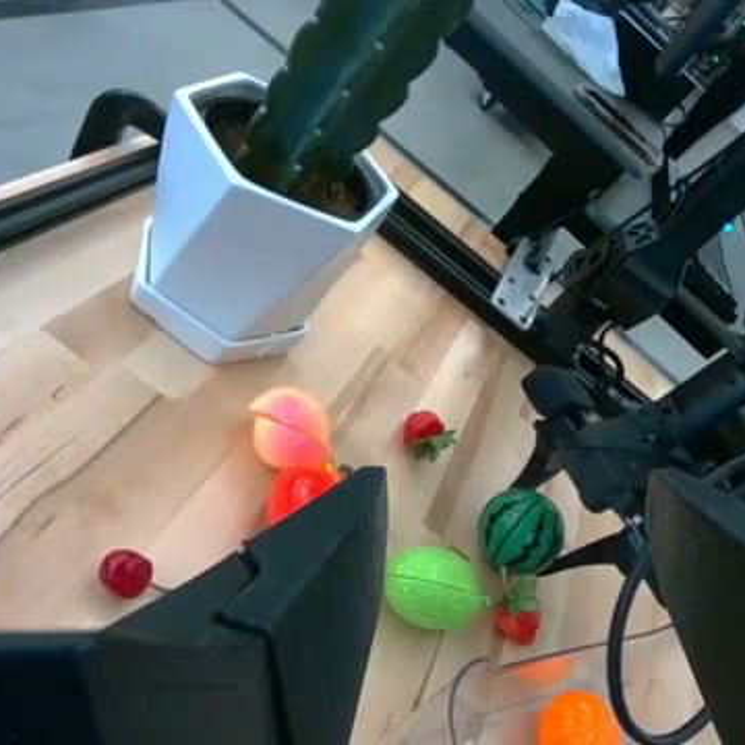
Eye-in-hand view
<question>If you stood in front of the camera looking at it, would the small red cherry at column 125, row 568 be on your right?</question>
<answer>yes</answer>
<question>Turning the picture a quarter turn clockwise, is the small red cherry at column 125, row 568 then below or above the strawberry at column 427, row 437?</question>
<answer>above</answer>
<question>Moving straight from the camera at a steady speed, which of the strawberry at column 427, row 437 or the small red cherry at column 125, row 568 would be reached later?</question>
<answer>the strawberry</answer>
